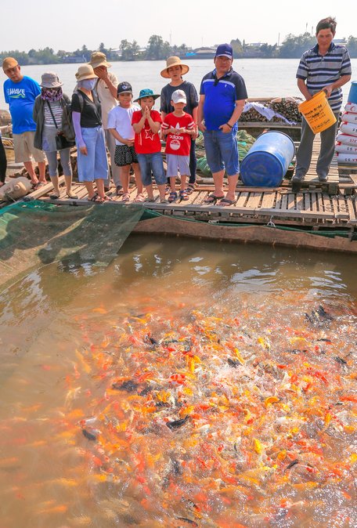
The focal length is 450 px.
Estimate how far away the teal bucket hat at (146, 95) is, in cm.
632.4
